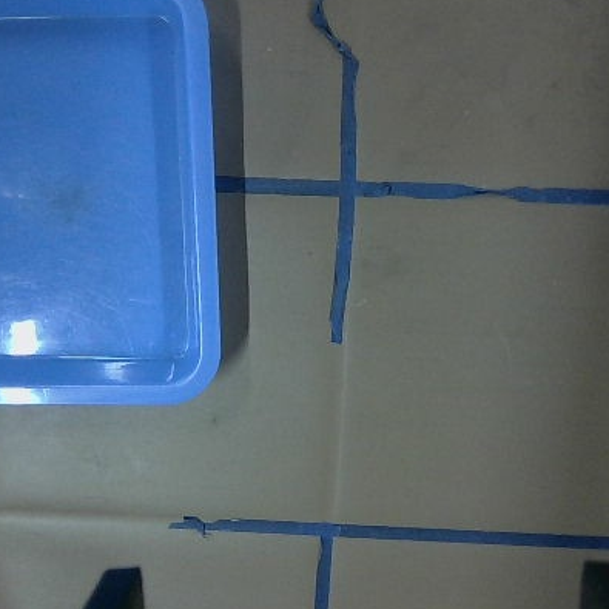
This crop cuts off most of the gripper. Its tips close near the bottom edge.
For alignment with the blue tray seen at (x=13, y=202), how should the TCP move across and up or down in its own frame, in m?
Left: 0.203 m, up: 0.101 m

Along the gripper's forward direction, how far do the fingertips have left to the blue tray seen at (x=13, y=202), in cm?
About 31.9 cm

